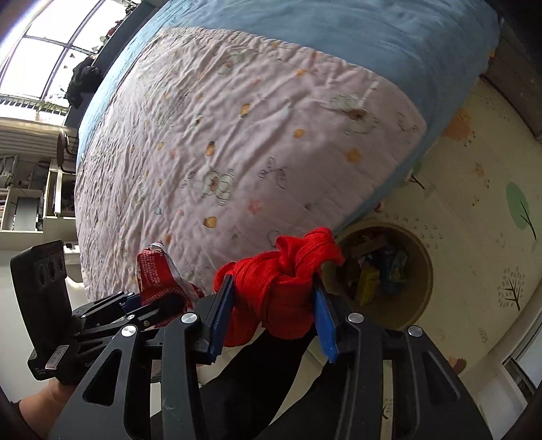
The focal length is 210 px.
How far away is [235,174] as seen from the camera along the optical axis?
25.1 centimetres

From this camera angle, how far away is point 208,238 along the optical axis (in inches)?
10.66

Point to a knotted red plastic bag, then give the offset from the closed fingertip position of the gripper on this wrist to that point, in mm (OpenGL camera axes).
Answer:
(280, 281), offset (5, 9, 27)

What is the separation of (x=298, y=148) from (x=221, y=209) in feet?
0.401

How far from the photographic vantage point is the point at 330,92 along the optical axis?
19.5 cm

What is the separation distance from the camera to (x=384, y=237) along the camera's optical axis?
0.556 m

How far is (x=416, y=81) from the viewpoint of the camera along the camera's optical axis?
164 millimetres

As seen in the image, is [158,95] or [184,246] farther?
[158,95]

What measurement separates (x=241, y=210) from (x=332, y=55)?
23.8 centimetres

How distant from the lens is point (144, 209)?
35.2 cm

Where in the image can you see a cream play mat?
[474, 210]

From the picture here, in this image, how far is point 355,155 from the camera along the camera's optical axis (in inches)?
7.96

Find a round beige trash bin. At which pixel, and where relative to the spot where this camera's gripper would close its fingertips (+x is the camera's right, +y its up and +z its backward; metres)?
[411, 304], offset (0.355, -0.158, -0.277)

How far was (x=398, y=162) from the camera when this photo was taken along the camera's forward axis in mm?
206

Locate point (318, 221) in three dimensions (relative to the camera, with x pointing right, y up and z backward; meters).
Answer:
(0.057, 0.007, -0.239)

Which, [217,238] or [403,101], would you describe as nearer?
[403,101]

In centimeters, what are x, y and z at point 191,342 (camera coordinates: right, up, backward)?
(-3.0, -4.4, -6.7)

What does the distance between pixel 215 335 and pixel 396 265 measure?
0.617 meters

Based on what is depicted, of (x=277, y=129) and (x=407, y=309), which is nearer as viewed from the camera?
(x=277, y=129)

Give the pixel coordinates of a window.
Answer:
(44, 57)

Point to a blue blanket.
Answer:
(305, 30)

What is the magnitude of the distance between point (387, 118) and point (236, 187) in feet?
0.650
